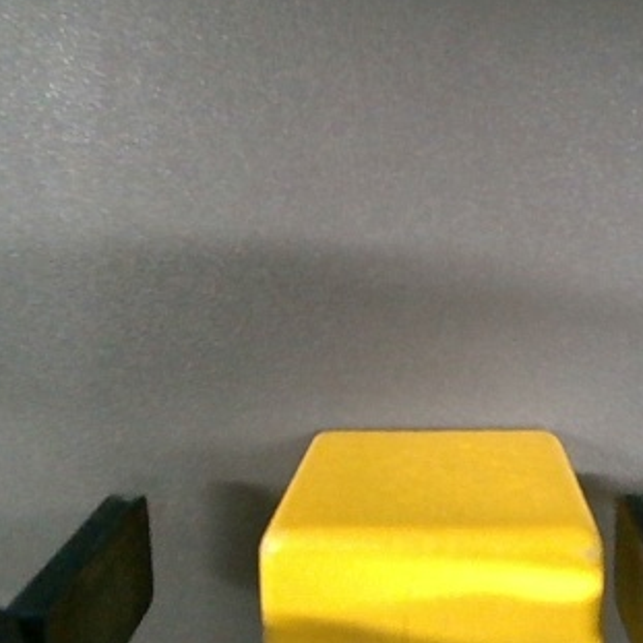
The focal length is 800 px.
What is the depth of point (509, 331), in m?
0.157
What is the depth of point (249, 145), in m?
0.156
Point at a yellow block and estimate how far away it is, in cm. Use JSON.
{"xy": [435, 557], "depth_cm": 10.9}
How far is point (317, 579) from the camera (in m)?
0.109
